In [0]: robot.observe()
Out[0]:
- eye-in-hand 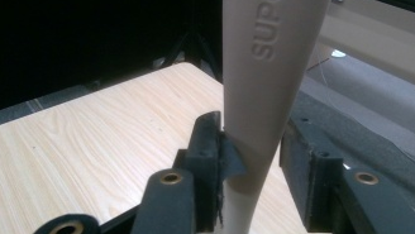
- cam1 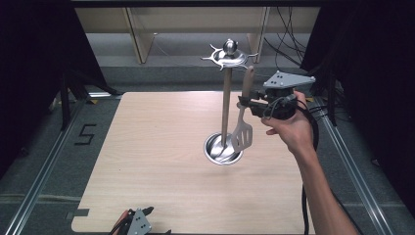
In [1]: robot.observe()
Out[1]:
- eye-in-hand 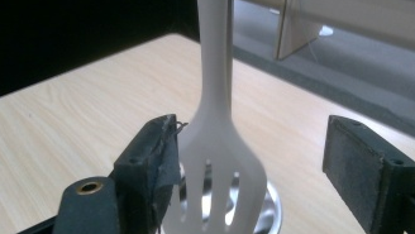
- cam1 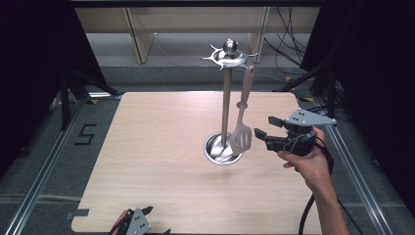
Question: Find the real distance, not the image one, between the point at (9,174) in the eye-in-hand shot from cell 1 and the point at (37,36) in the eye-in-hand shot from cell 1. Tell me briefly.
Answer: Best guess: 0.75 m.

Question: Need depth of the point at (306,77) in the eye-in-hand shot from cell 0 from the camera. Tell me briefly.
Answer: Estimated at 2.00 m.

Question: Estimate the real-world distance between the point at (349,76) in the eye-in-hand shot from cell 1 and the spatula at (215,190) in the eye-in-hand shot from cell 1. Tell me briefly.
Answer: 1.92 m

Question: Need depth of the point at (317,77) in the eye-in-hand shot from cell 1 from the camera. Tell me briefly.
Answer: 1.81 m, roughly.

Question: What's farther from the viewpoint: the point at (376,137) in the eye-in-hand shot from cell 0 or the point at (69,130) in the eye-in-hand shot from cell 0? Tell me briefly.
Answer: It would be the point at (376,137) in the eye-in-hand shot from cell 0.

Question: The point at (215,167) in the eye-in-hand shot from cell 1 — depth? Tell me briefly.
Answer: 0.18 m.

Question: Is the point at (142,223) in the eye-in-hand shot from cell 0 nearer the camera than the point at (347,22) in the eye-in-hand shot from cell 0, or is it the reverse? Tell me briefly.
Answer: The point at (142,223) in the eye-in-hand shot from cell 0 is closest.

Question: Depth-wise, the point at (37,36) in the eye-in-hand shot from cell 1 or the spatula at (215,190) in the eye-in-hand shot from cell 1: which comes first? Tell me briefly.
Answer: The spatula at (215,190) in the eye-in-hand shot from cell 1, I think.

